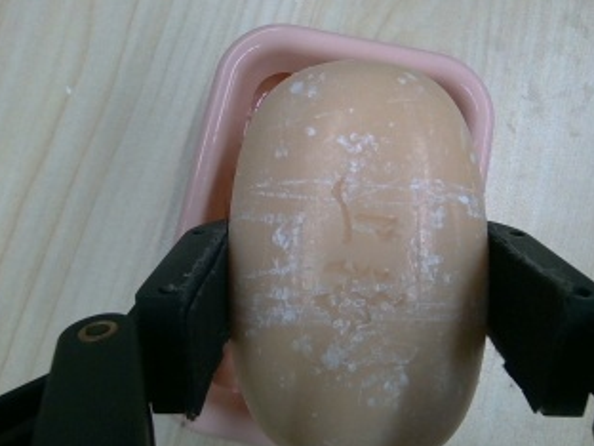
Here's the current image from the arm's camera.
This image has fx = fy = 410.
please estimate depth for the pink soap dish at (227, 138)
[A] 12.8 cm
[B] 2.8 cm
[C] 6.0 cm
[A]
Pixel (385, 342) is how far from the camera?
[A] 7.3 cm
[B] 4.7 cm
[A]
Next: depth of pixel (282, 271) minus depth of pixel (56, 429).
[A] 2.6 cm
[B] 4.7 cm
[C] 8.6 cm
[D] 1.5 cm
[A]
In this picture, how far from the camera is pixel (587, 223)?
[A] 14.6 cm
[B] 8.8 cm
[A]
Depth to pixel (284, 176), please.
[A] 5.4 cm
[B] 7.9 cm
[B]
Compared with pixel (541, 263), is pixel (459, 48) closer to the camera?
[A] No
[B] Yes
[A]
